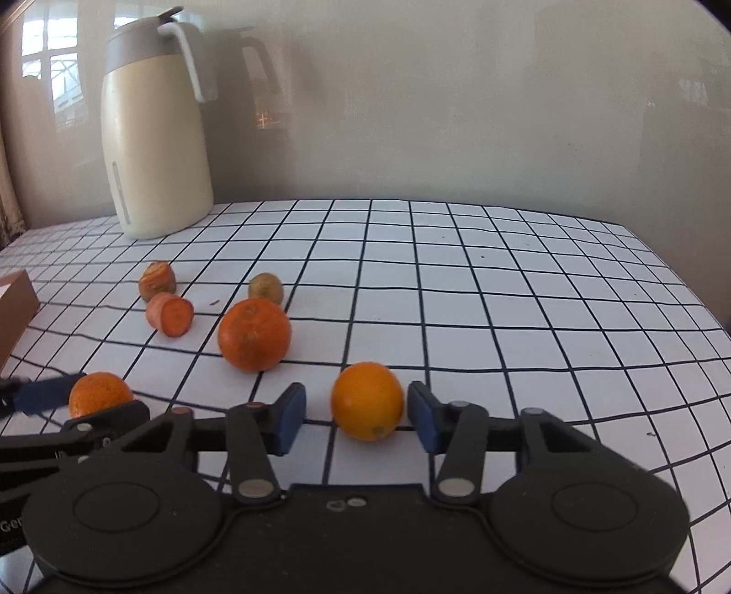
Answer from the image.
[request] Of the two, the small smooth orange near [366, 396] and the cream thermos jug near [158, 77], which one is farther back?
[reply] The cream thermos jug.
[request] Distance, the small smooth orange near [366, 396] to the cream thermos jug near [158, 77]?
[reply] 15 inches.
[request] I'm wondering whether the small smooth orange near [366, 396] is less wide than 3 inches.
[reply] Yes.
